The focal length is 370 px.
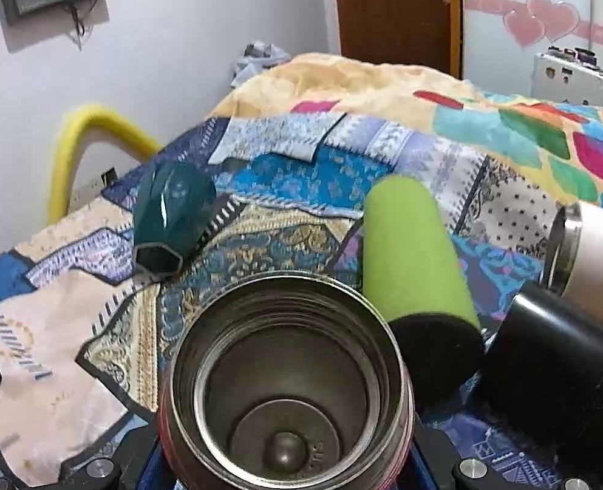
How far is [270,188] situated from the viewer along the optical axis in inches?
22.35

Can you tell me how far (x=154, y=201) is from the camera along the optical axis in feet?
0.956

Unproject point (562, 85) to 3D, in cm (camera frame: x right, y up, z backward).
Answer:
(109.6, 72.6, -120.5)

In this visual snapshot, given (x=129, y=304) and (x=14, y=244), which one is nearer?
(x=129, y=304)

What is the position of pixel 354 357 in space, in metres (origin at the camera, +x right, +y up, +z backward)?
(0.012, -0.026, -0.084)

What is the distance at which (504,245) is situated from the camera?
457 millimetres

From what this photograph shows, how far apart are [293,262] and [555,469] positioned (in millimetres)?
239

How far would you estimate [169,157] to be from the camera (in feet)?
2.372

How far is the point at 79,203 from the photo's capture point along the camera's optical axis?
1179 mm

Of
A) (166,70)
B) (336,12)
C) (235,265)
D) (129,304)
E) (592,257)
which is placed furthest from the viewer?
(336,12)

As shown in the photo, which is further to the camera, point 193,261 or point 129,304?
point 193,261

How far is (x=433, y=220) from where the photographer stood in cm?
23.5

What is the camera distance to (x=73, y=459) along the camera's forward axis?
0.503ft

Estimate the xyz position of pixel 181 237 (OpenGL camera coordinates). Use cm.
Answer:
(-9.4, 0.7, -28.7)

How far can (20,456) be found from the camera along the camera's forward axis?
0.154 m

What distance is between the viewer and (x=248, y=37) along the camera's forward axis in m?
1.777

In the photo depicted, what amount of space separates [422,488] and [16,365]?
11.30 inches

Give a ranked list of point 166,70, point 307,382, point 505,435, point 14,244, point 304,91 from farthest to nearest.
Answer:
point 166,70 → point 14,244 → point 304,91 → point 505,435 → point 307,382

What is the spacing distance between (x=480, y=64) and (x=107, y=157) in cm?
183.4

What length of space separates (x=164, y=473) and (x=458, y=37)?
6.976 ft

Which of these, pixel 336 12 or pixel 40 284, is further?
pixel 336 12

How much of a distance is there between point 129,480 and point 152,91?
1.555m

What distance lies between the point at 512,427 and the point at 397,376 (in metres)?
0.146
